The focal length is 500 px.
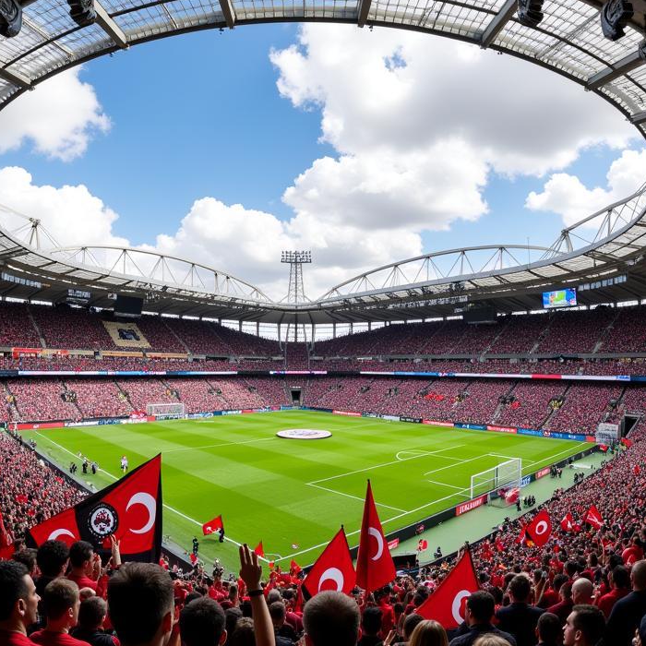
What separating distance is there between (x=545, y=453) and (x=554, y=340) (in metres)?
23.7

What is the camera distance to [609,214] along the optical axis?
129 feet

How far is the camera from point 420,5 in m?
14.7

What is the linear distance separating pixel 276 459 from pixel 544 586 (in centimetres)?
3158

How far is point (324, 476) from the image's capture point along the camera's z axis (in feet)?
114

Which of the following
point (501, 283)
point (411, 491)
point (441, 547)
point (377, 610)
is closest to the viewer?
point (377, 610)

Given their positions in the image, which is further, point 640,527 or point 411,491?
point 411,491

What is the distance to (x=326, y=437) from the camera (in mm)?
49385

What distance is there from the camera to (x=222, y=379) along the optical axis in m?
77.8

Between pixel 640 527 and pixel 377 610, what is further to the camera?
pixel 640 527

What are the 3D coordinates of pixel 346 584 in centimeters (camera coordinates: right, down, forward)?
(45, 500, 932)

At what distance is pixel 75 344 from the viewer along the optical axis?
64.0m

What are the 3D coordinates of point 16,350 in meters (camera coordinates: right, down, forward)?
(-35.01, 3.30, 57.05)

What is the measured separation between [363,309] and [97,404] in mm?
38218

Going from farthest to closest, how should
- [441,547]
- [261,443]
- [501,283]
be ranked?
[501,283] → [261,443] → [441,547]

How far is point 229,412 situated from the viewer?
67875 mm

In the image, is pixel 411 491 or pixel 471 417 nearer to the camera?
pixel 411 491

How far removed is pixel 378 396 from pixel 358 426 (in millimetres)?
15524

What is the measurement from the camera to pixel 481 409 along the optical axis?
59173 millimetres

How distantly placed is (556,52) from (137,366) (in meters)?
62.0

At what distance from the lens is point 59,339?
2477 inches

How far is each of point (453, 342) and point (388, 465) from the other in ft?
125

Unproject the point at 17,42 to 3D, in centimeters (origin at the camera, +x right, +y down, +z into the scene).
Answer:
(-955, -867, 1616)
